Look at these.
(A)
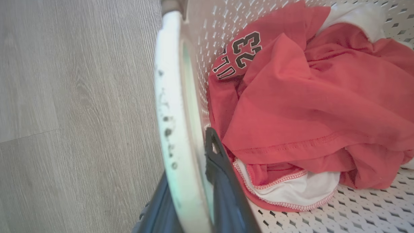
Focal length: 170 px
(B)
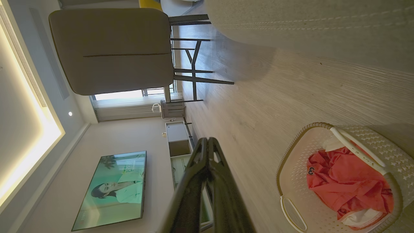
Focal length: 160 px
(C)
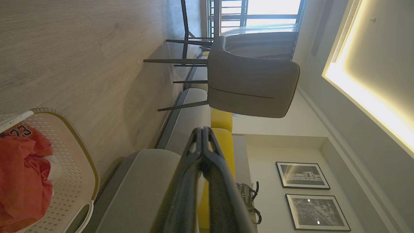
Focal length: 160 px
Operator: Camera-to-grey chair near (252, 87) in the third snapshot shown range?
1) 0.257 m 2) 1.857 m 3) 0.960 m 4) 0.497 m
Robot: 3
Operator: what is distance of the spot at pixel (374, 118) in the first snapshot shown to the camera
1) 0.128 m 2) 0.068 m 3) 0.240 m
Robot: 1
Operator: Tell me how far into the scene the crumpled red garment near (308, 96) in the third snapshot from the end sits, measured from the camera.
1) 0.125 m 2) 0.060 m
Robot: 1
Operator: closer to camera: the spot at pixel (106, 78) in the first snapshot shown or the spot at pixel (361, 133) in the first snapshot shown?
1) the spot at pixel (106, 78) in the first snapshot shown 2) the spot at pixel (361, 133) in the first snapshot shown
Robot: 2
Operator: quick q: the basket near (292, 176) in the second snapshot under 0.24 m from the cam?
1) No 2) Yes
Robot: 1
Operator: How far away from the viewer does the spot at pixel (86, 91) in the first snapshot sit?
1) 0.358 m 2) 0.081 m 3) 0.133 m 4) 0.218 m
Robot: 1
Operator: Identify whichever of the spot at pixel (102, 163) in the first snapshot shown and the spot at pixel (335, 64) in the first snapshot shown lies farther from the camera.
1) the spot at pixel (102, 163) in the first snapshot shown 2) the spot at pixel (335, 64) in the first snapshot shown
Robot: 1
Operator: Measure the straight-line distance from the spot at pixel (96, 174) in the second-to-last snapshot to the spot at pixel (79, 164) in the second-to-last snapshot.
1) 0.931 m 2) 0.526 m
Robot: 2
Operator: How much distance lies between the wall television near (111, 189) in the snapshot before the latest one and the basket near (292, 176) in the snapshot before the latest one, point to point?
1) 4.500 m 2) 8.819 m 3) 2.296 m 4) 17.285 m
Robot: 3
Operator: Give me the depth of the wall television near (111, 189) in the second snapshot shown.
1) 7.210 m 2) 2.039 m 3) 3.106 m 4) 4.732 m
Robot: 2
